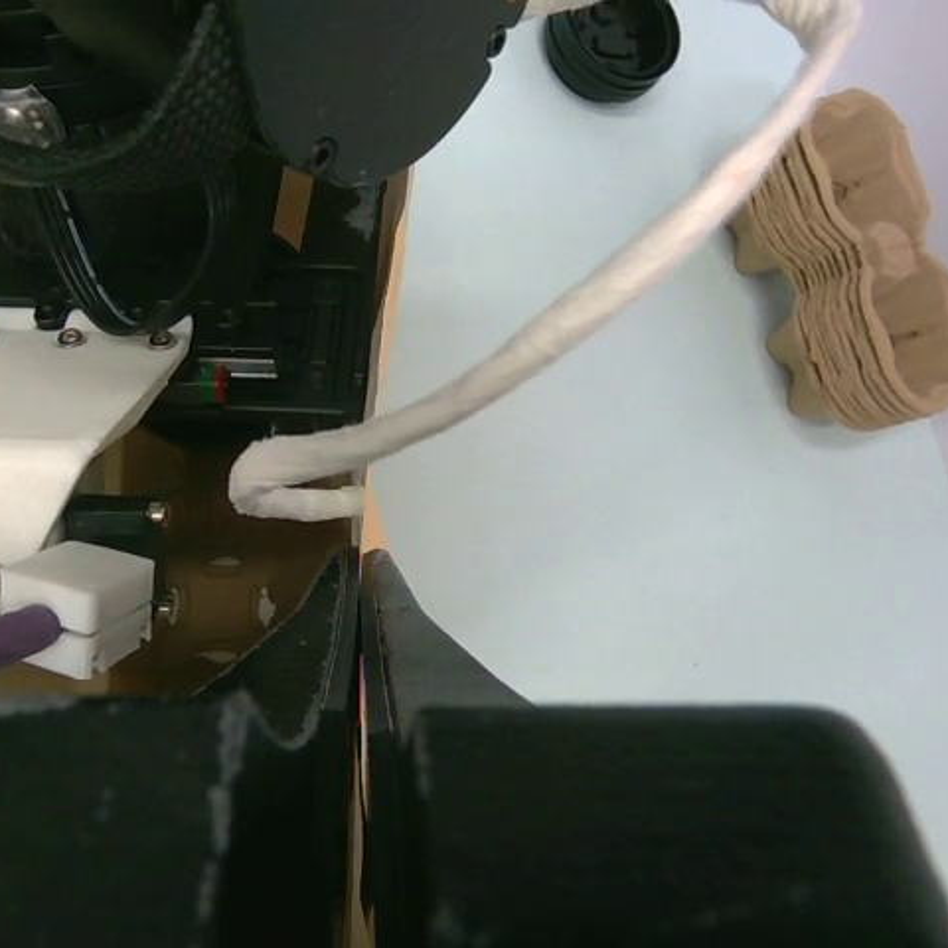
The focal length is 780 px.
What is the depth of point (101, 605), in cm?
12.4
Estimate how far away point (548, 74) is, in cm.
52.9
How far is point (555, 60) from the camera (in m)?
0.52
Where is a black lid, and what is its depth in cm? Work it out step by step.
Pixel: (613, 44)
Edge pixels: (546, 52), (678, 52)
Span in the image = 678 - 546 = 132 px
Actual span ≈ 9.2 cm
Distance = focal length * actual span / span in the image = 780 * 9.2 / 132 = 54.4 cm
